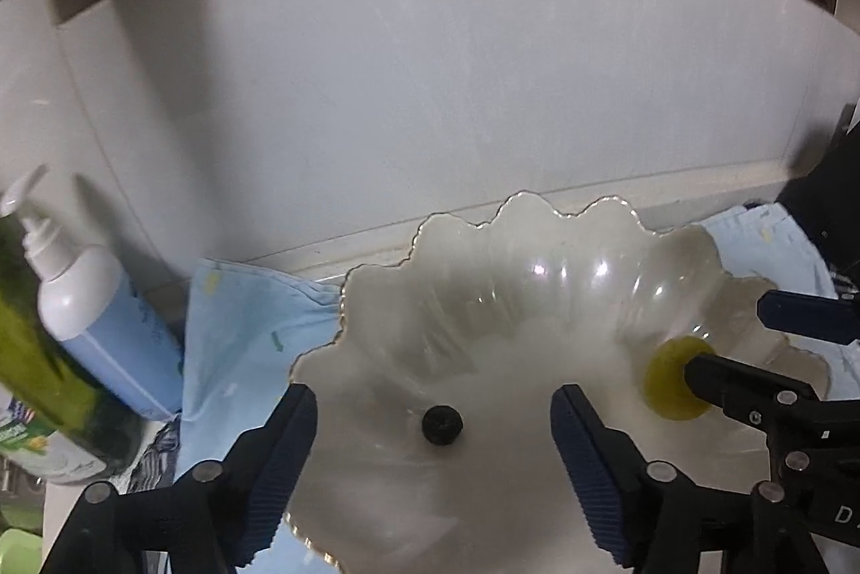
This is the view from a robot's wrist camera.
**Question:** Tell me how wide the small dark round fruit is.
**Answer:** Probably around 0.9 inches.

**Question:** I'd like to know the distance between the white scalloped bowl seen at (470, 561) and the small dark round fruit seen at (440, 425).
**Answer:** Close to 2.9 inches.

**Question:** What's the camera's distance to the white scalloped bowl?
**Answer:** The camera is 6.5 inches from the white scalloped bowl.

